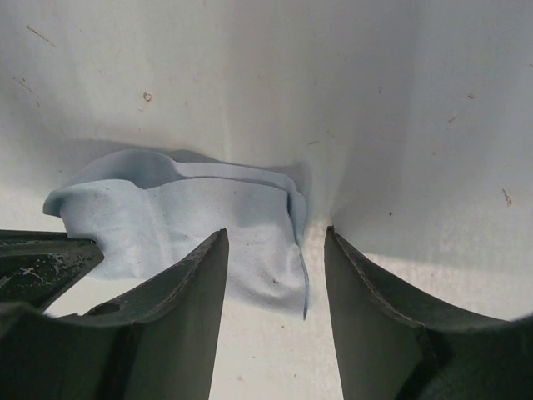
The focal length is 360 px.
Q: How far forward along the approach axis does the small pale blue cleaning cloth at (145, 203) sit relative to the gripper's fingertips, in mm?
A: Around 22 mm to go.
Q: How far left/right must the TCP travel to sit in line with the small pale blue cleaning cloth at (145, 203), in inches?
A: Roughly 2.4 in left.
